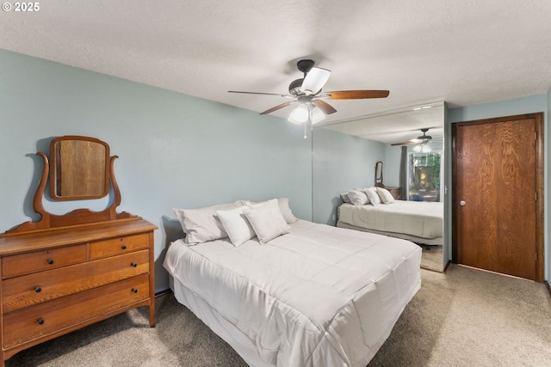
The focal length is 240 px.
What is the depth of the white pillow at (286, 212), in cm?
329.5
